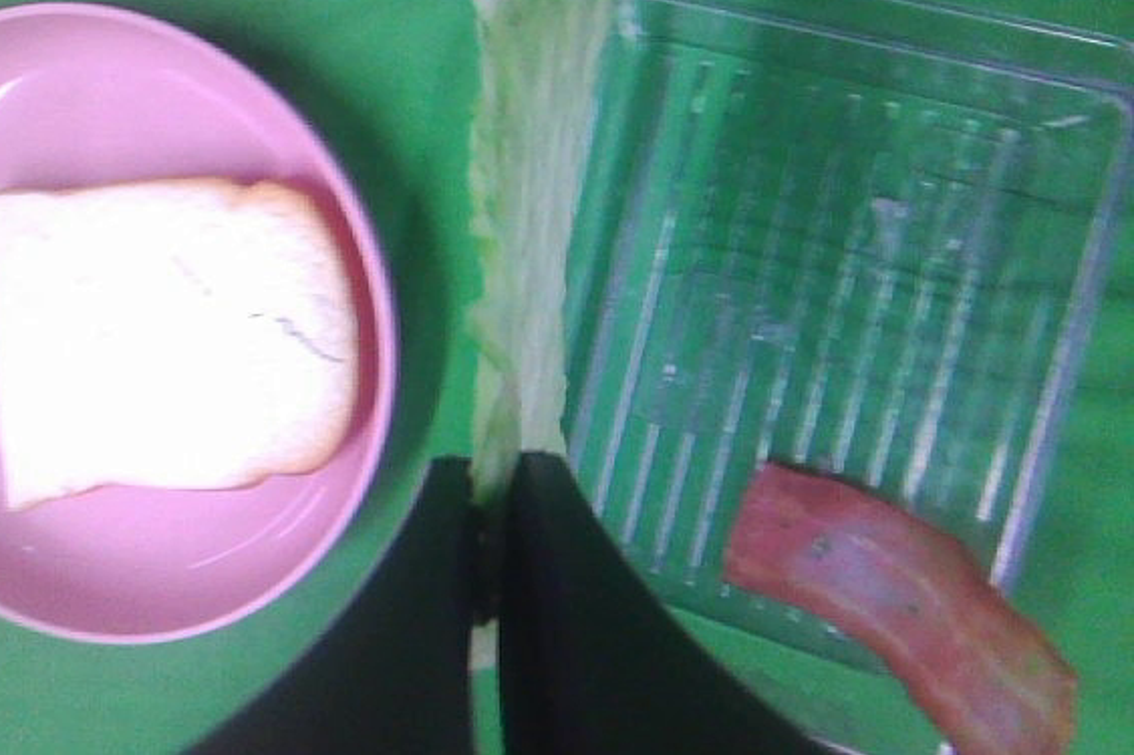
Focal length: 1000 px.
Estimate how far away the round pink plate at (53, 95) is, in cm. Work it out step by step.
True span ≈ 20.1 cm
Edges: (120, 11), (120, 641)
Span in the image = 641 − 11 = 630 px
Distance from the camera = focal length × true span / span in the image = 1000 × 20.1 / 630 = 31.9 cm
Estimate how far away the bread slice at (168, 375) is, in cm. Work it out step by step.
True span ≈ 9.9 cm
Edges: (150, 182), (180, 488)
Span in the image = √((180 − 150)² + (488 − 182)²) = 307 px
Distance from the camera = focal length × true span / span in the image = 1000 × 9.9 / 307 = 32.2 cm
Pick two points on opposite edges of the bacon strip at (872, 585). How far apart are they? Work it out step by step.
True span ≈ 10.6 cm
Edges: (752, 483), (1064, 750)
Span in the image = √((1064 − 752)² + (750 − 483)²) = 411 px
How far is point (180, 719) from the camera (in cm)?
36.0
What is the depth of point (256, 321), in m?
0.315
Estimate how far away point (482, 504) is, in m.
0.105
